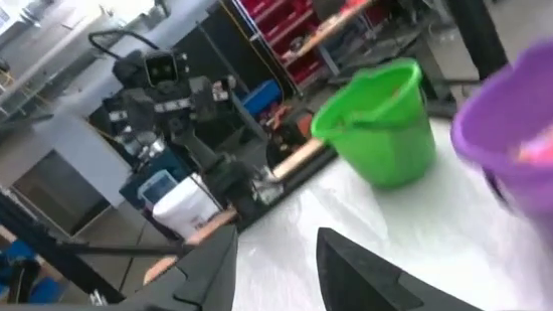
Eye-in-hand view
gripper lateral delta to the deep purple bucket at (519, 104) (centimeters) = 24 to the right
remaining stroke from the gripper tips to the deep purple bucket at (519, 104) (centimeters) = 21
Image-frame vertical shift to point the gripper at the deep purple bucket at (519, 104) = up
